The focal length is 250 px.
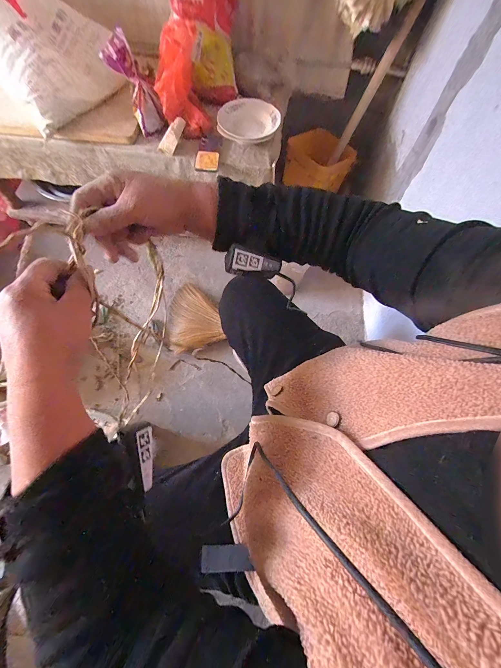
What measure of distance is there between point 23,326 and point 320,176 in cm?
126.4

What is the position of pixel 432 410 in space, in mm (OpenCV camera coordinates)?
(139, 59, 195)

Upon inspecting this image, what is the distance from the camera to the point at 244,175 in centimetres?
88.6

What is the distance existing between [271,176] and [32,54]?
0.857 meters

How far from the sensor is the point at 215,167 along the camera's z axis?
0.844 metres

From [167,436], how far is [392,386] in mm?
844

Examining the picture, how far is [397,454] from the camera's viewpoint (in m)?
0.204

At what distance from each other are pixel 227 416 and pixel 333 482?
753 millimetres

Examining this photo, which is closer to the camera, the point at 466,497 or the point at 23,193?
the point at 466,497

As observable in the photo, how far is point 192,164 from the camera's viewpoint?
2.899 ft

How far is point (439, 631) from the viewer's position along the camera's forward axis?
4.69 inches

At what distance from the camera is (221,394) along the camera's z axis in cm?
98.3

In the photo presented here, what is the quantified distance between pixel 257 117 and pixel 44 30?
2.932 ft

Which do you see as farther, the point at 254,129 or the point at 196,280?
the point at 196,280

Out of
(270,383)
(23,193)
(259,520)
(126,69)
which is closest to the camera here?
(259,520)

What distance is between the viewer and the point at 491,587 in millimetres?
123

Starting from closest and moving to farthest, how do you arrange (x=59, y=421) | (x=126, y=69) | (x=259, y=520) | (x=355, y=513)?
(x=355, y=513) < (x=59, y=421) < (x=259, y=520) < (x=126, y=69)

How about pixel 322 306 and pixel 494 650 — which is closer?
pixel 494 650

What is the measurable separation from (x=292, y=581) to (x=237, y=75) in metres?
1.533

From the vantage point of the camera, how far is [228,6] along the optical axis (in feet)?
3.400

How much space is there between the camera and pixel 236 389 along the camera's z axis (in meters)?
1.041

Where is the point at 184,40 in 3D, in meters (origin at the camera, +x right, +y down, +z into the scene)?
(-0.211, -0.934, 0.810)

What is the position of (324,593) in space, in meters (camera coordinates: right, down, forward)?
(0.045, 0.160, 0.157)
